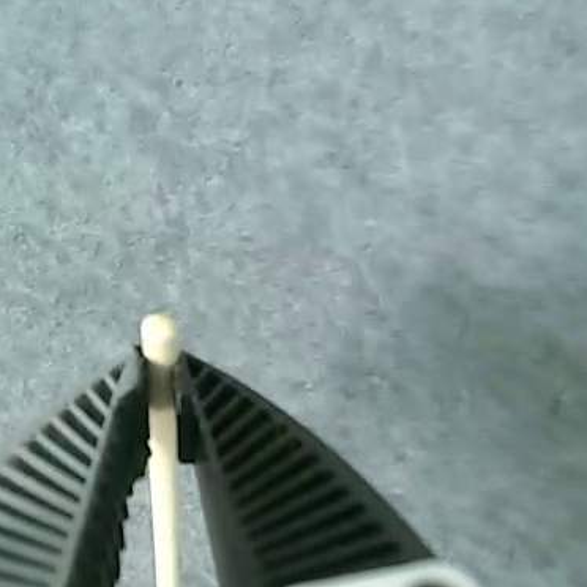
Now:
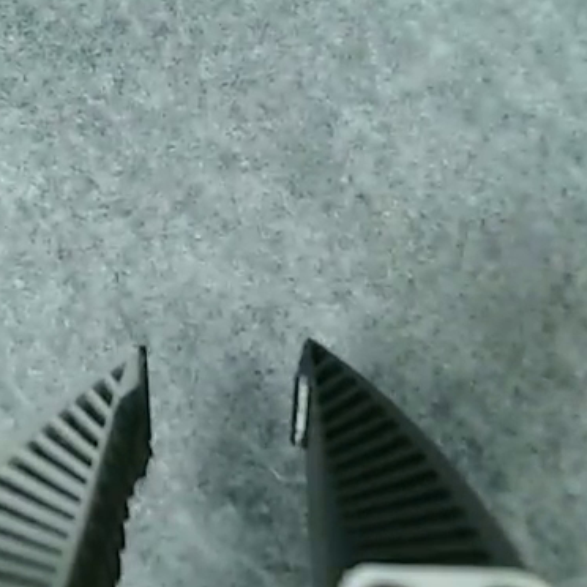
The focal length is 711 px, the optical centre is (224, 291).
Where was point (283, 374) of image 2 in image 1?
hidden
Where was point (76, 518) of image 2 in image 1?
on the gripper
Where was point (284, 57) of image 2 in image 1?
[313, 303]
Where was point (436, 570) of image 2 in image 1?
on the gripper
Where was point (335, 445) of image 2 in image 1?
on the gripper
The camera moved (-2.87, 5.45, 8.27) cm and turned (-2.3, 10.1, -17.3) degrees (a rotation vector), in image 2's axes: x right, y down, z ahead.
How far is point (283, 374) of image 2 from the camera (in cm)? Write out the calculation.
In image 1: hidden, so can't triangulate
Estimated depth ≈ 16.5 cm
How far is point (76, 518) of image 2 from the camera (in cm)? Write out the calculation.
In image 1: it moves with the camera, so can't triangulate
Estimated depth ≈ 9.0 cm
